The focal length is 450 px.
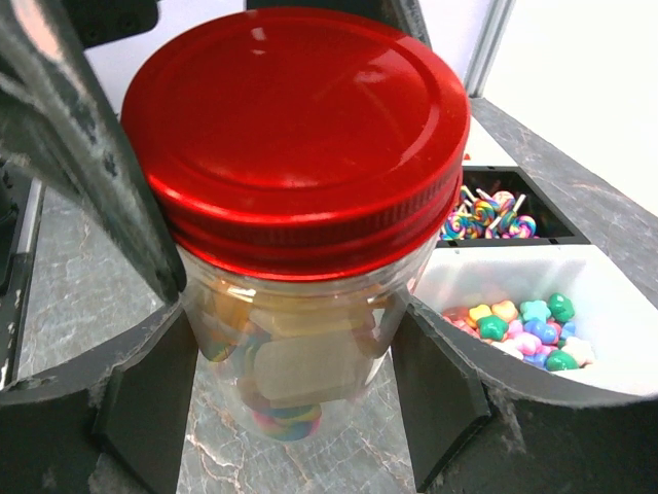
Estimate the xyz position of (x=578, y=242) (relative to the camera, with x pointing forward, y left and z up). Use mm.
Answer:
(370, -201, 4)

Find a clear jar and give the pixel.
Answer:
[279,309]

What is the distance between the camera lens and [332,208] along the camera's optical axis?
0.063 meters

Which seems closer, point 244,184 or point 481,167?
point 244,184

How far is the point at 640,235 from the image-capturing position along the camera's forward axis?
54.1cm

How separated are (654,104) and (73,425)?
72.9 centimetres

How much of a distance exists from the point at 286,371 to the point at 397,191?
4.9cm

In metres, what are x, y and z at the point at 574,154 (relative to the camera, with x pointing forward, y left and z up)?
(0.690, -0.368, 0.139)

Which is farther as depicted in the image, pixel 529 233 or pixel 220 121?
pixel 529 233

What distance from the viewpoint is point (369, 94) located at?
0.078 m

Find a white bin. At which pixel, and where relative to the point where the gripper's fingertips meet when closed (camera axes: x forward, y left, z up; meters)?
(587, 278), offset (0.218, -0.217, -0.008)

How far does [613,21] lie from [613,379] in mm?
566

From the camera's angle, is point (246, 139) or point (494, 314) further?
point (494, 314)

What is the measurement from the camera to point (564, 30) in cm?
69.3

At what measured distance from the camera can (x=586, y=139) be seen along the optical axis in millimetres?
684

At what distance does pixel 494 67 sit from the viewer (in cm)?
83.2

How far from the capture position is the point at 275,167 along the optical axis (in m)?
0.067

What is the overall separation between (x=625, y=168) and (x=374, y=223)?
27.70 inches

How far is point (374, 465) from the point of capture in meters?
0.288
